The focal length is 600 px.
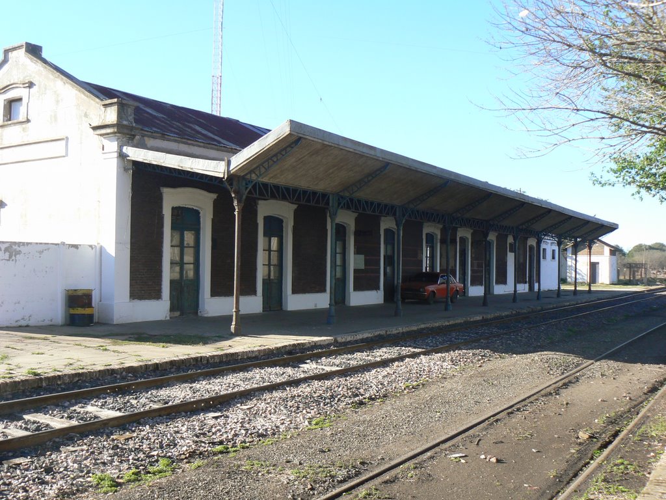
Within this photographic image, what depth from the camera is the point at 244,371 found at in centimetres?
1020

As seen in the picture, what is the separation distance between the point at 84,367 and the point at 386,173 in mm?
10189

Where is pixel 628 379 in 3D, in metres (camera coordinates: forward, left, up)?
(10.21, -5.05, -2.22)

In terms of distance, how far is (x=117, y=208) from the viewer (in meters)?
15.0

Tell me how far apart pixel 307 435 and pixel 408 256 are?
2126 cm

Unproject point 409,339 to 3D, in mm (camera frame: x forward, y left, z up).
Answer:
(14719, -1882, -2202)

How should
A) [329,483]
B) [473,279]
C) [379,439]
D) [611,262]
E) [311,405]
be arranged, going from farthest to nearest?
[611,262] → [473,279] → [311,405] → [379,439] → [329,483]

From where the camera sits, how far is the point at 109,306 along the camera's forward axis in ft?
49.0

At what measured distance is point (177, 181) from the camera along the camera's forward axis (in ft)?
54.0

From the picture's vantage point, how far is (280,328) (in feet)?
51.1

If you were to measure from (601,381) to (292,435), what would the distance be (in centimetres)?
606

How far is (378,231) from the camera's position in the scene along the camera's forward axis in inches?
985

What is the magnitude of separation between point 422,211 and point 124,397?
16043 millimetres

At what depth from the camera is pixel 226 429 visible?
662 cm

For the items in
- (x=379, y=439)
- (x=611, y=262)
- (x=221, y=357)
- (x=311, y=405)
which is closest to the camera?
(x=379, y=439)

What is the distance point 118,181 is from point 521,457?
12216mm

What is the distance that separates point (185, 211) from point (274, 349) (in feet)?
20.5

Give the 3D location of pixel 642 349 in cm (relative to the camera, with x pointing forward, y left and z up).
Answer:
(1408, -730, -234)

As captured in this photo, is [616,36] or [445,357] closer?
[616,36]

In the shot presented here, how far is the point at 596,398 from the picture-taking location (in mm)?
8727

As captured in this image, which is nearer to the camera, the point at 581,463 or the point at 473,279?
the point at 581,463

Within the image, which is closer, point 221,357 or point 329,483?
point 329,483

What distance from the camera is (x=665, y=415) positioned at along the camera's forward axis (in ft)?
25.1
